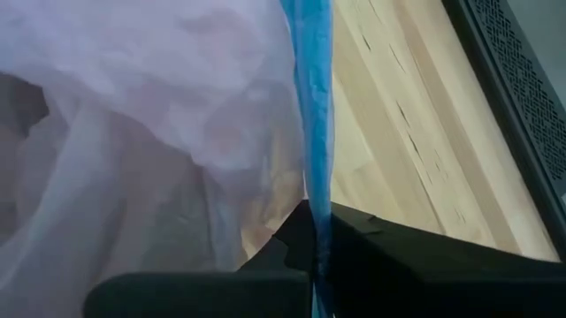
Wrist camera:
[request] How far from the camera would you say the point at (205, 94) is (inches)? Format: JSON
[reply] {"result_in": 10.5}
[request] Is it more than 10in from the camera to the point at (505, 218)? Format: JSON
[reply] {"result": true}
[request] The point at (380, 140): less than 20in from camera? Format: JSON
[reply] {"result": true}
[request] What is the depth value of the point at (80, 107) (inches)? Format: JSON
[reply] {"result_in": 9.7}
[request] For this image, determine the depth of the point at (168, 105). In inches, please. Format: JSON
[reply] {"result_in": 10.4}
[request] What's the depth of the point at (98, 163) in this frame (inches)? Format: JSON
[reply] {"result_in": 9.8}
